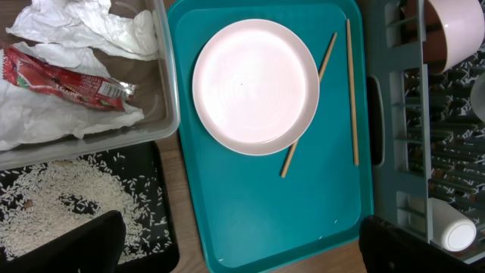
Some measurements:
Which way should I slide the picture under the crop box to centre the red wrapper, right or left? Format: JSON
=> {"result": "right"}
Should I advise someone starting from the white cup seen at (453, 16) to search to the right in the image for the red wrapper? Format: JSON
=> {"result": "no"}
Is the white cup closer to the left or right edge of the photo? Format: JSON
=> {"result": "right"}
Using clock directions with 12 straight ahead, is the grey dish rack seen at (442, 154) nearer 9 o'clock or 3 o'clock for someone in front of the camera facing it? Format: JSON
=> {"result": "9 o'clock"}
